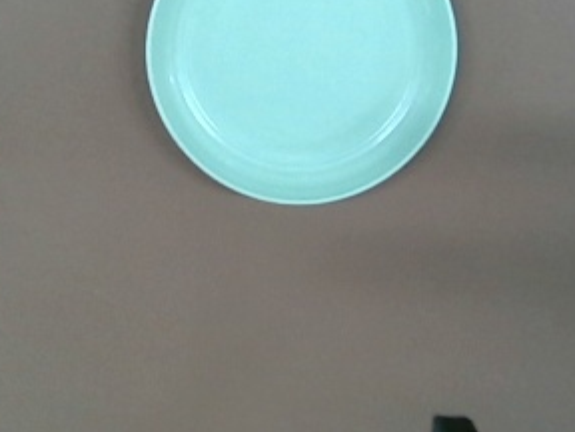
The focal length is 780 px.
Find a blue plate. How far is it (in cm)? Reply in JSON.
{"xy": [304, 33], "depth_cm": 51.1}
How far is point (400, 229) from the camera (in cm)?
55.2
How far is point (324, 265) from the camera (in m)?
0.560
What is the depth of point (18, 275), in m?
0.565
